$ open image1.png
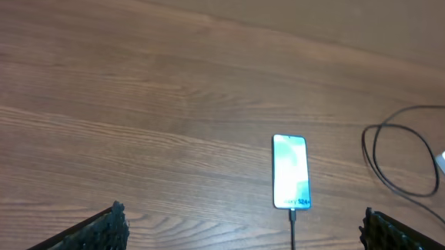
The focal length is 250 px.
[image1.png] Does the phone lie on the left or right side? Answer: right
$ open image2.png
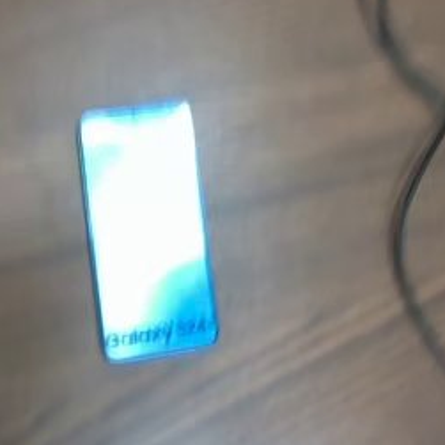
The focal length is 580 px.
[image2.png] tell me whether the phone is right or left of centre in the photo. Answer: left
